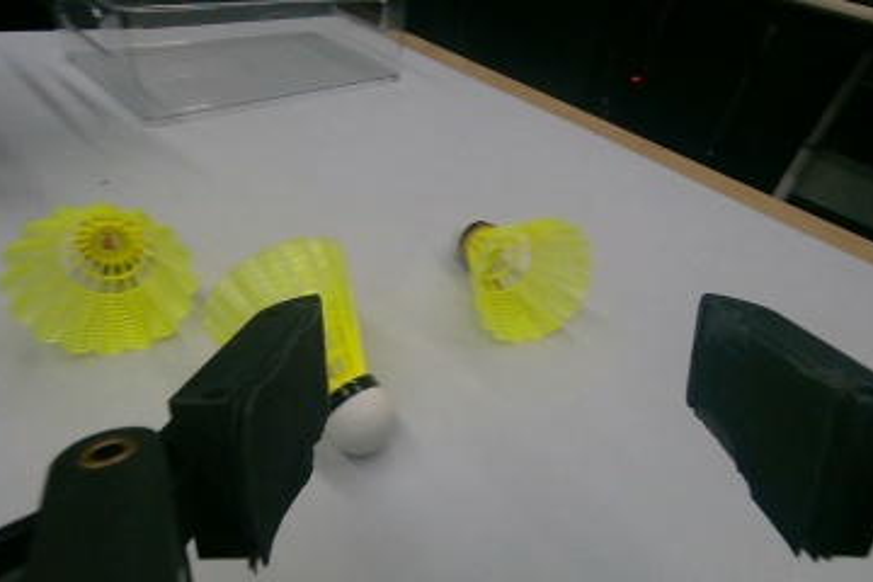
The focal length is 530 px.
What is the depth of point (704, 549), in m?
0.198
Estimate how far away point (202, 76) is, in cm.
39.8
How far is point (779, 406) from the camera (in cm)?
7.3
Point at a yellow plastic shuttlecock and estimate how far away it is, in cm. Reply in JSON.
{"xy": [98, 282], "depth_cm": 21.6}
